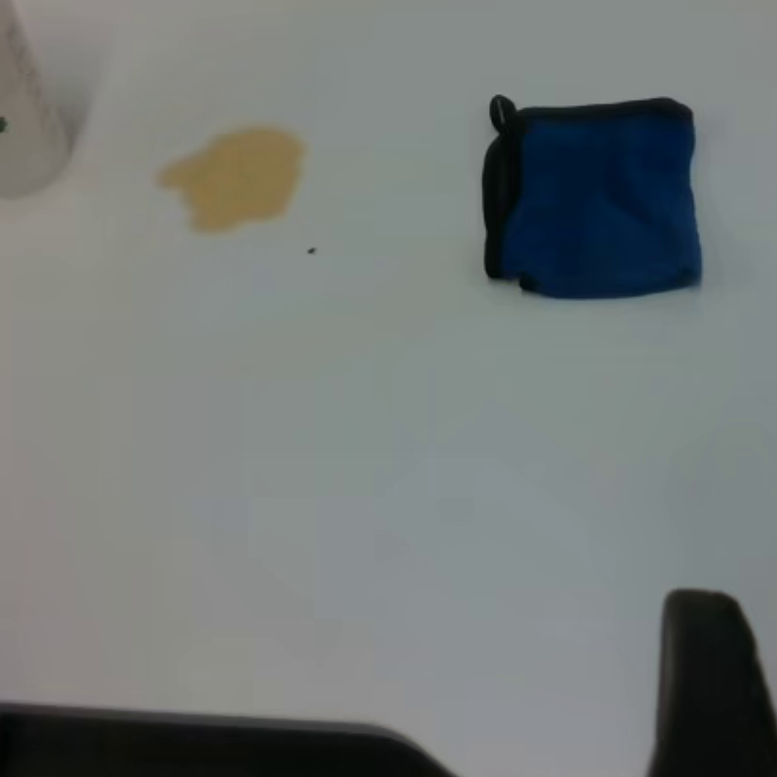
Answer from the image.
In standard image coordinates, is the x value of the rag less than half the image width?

No.

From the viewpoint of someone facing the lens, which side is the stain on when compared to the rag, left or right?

Right.

